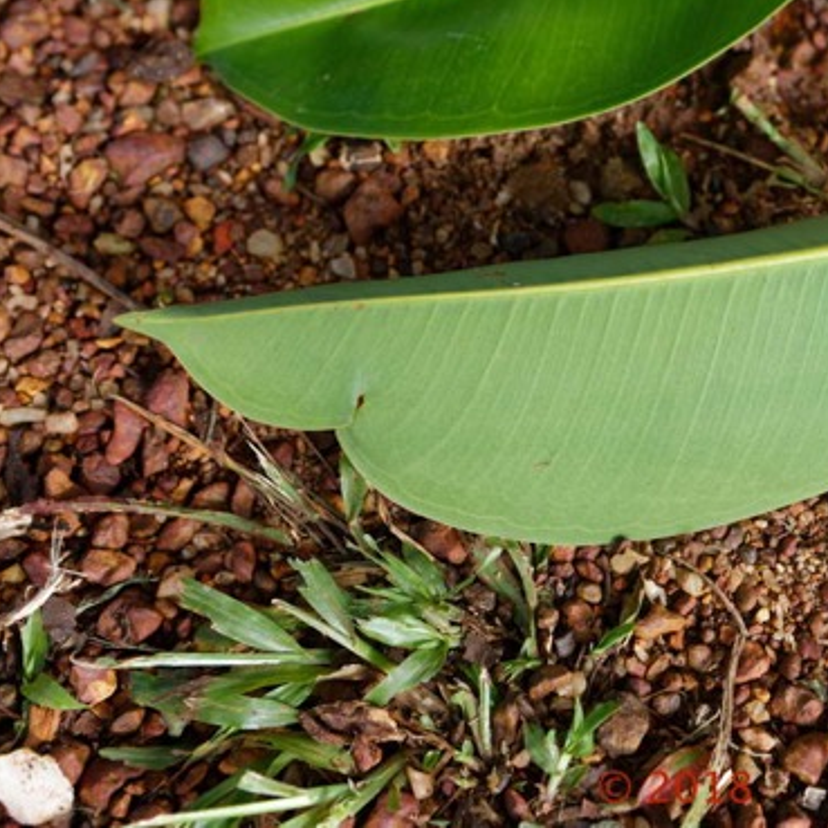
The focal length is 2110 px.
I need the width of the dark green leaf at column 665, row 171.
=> 6 millimeters
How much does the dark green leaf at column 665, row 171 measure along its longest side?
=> 17 millimeters
